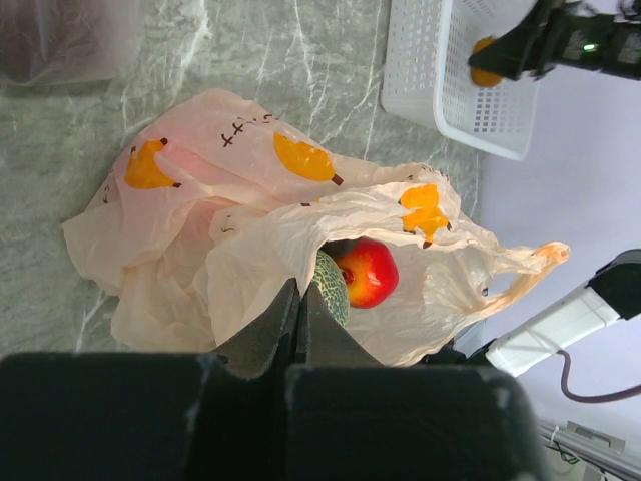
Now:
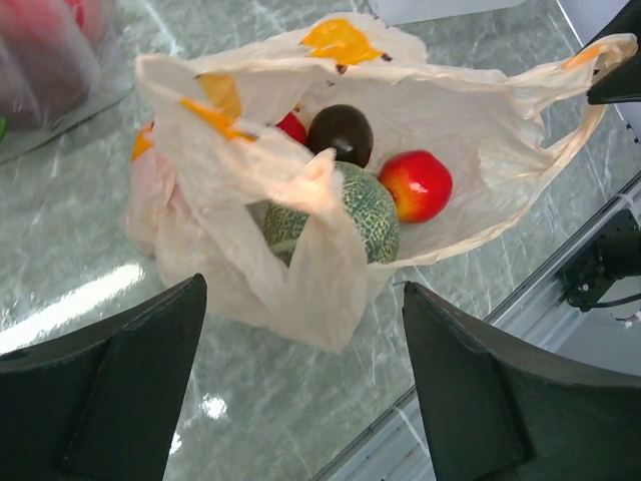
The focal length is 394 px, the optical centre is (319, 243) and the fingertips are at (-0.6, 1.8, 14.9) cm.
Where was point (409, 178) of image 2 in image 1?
[370, 267]
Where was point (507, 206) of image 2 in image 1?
[432, 326]
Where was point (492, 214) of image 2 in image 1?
[417, 328]
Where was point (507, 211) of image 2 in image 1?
[431, 331]
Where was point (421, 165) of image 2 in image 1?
[382, 259]
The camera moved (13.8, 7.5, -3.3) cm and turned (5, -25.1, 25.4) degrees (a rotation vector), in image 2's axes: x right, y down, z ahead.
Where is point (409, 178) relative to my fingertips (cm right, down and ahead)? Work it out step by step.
Match in image 1: (370, 267)
Lens distortion: small
Without the rotation = (370, 267) rotated by (-5, 25.1, -25.4) degrees = (580, 237)
Disparity in x = 580 − 409 = 171 px
Pixels from centre = 580 − 319 = 261 px
Depth = (focal length × move right − pixels from centre × move ahead) / disparity = (394 × 13.8 − 261 × (-3.3)) / 171 = (5437.2 − (-861.3)) / 171 = 6298.5 / 171 = 36.8 cm
Right of the camera = (x − centre x) × depth / focal length = (409 − 319) × 36.8 / 394 = 8.4 cm
Down from the camera = (y − centre y) × depth / focal length = (178 − 243) × 36.8 / 394 = -6.1 cm
Offset = (right, down, depth) − fingertips = (8.4, -6.1, 36.8) − (-0.6, 1.8, 14.9) = (9.0, -7.9, 21.9) cm
Is that point where the fingertips would close? no
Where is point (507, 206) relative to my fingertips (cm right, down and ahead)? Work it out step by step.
Match in image 1: (432, 326)
Lens distortion: small
Without the rotation = (432, 326) rotated by (-5, 25.1, -25.4) degrees = (708, 271)
Disparity in x = 708 − 507 = 201 px
Pixels from centre = 708 − 319 = 389 px
Depth = (focal length × move right − pixels from centre × move ahead) / disparity = (394 × 13.8 − 389 × (-3.3)) / 201 = (5437.2 − (-1283.7)) / 201 = 6720.9 / 201 = 33.4 cm
Right of the camera ≈ 16.1 cm
Down from the camera ≈ -3.1 cm
Offset = (right, down, depth) − fingertips = (16.1, -3.1, 33.4) − (-0.6, 1.8, 14.9) = (16.7, -4.9, 18.5) cm
Is that point where the fingertips would close? no
